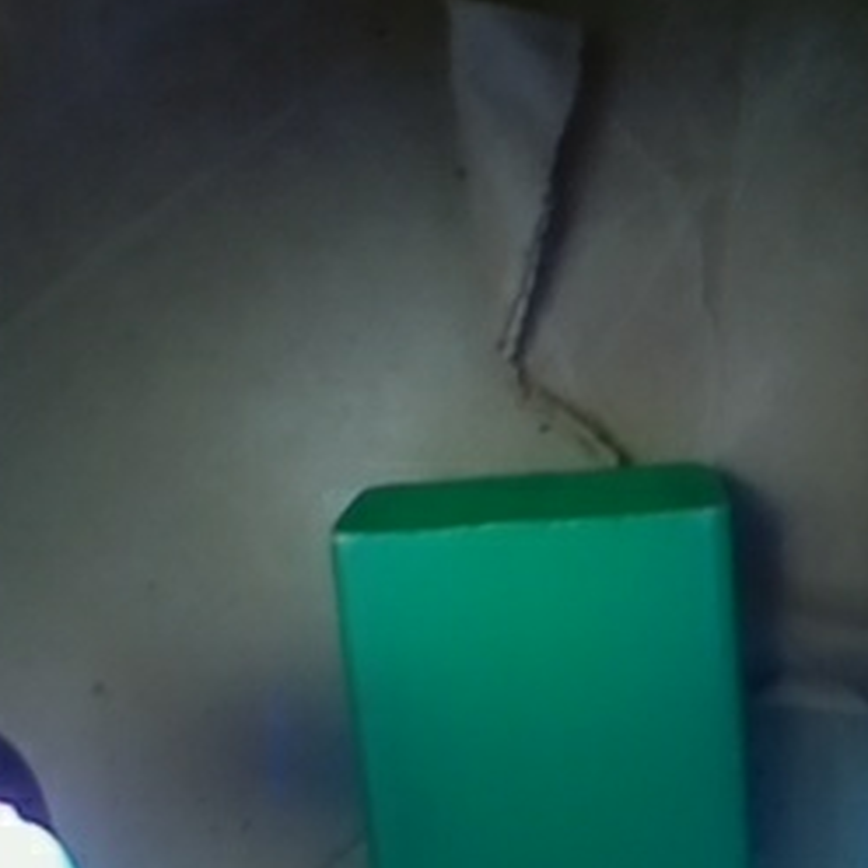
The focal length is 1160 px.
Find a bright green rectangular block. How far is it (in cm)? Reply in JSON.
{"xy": [544, 666], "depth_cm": 8.8}
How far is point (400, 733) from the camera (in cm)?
9.0
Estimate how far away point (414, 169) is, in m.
0.104
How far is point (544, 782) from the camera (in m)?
0.088
